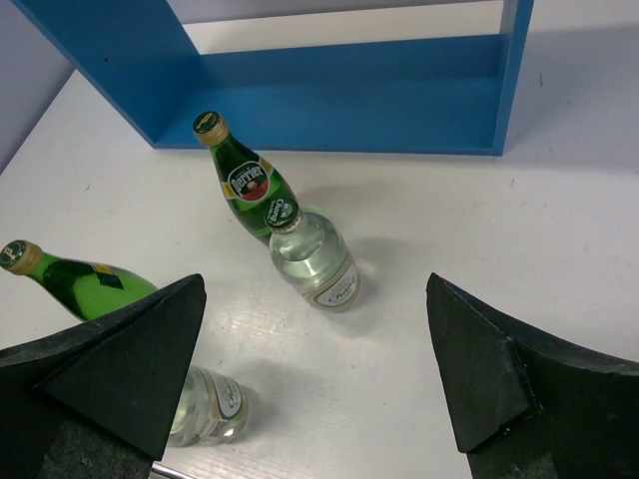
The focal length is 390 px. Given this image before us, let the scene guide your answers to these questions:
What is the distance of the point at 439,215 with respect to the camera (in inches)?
17.32

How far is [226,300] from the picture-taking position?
459 millimetres

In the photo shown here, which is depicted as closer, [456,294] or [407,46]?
[456,294]

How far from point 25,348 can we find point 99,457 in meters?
0.03

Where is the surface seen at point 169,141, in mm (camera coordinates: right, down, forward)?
(-243, -148, 600)

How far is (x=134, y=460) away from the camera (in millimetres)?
98

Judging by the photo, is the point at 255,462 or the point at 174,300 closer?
the point at 174,300

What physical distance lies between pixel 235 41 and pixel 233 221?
1.222 ft

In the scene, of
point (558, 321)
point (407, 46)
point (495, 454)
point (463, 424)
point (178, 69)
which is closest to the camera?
point (495, 454)

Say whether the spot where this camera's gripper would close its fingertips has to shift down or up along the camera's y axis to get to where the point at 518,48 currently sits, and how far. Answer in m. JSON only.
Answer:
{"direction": "up", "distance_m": 0.177}

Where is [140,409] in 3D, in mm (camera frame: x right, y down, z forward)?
(-49, 45, 101)

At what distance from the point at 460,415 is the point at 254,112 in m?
0.55

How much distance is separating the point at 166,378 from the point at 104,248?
1.660ft

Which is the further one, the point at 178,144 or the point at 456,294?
the point at 178,144

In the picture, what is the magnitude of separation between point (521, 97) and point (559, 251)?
8.34 inches

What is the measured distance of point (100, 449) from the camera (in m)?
0.09

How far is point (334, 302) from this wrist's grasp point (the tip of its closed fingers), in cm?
23.2

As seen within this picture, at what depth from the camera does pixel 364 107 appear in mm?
530

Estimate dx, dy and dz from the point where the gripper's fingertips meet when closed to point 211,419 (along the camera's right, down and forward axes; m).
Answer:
(-0.091, 0.132, 0.172)

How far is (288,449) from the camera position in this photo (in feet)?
1.21

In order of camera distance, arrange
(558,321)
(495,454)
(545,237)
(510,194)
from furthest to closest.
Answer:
1. (510,194)
2. (545,237)
3. (558,321)
4. (495,454)

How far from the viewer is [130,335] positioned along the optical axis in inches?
3.78

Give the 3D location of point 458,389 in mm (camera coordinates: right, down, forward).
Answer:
(37, 43, 111)

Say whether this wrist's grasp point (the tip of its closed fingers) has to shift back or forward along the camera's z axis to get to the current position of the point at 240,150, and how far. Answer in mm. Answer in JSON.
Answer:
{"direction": "forward", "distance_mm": 208}

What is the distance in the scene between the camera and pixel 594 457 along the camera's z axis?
0.06 metres

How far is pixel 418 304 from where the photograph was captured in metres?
0.40

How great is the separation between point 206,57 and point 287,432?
1.996ft
